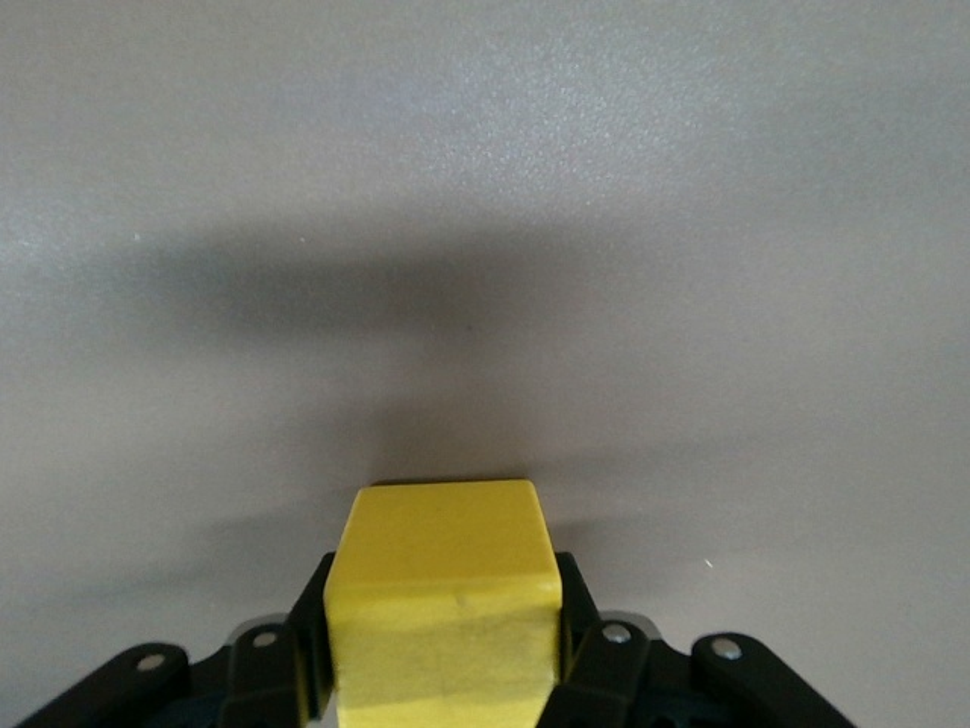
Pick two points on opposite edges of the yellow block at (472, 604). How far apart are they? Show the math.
True span ≈ 4.9 cm
Edge pixels: (325, 604), (560, 604)
Span in pixels = 560 − 325 = 235 px
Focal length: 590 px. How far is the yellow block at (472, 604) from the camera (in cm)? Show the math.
Distance = focal length × true span / span in pixels = 590 × 4.9 / 235 = 12.3 cm
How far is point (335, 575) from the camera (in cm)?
12.5
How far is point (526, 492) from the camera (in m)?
0.156
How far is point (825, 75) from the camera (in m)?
0.135
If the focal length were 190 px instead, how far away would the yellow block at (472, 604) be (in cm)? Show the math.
Distance = focal length × true span / span in pixels = 190 × 4.9 / 235 = 4.0 cm
